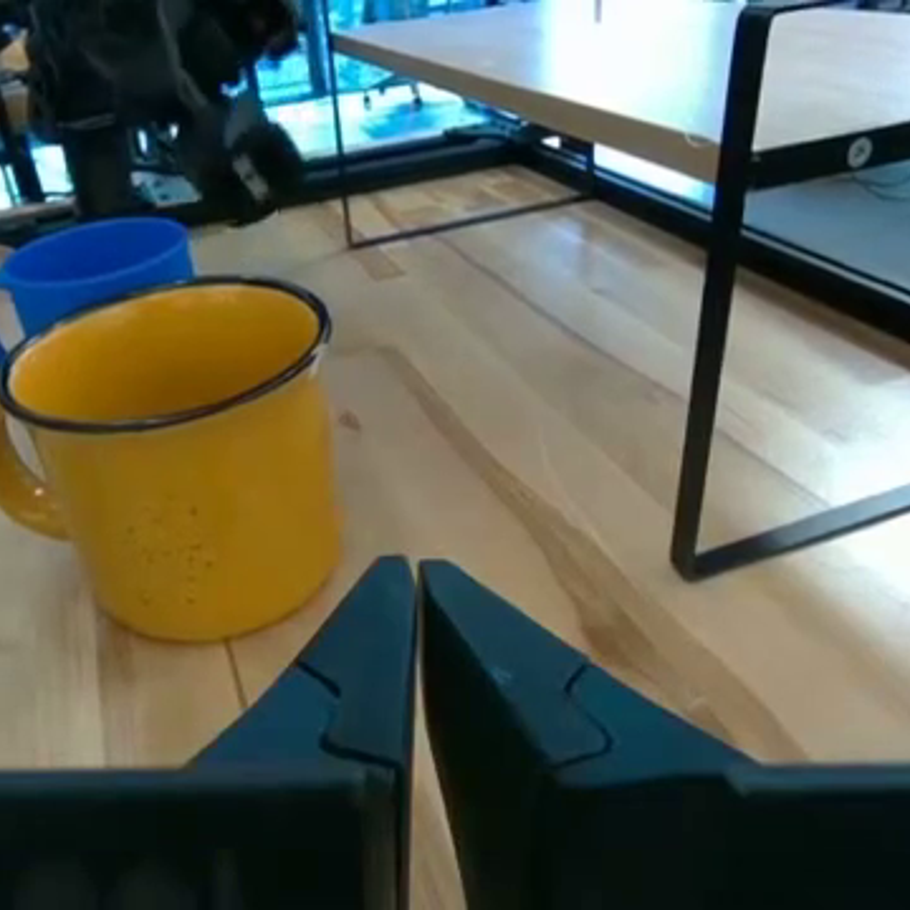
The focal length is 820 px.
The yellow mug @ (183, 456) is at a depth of 0.243 metres.
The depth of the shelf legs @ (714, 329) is 0.247 metres.
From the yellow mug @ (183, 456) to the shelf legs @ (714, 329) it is 0.164 metres.
